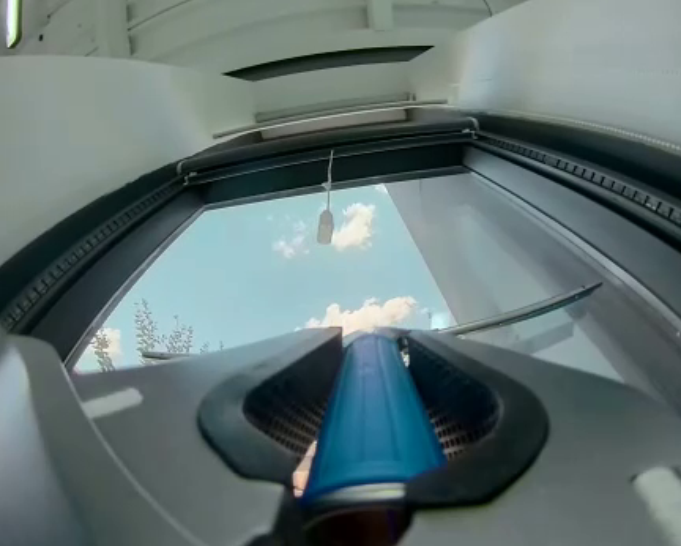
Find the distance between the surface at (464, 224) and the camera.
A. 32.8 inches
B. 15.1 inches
B

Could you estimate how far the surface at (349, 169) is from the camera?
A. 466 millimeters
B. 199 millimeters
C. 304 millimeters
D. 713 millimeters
A

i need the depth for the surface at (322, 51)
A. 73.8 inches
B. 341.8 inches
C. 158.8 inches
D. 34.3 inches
D

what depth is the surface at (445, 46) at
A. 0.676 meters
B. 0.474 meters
B

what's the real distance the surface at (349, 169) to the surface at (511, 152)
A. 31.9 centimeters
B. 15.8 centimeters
A

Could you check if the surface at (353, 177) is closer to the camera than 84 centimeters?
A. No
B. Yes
B

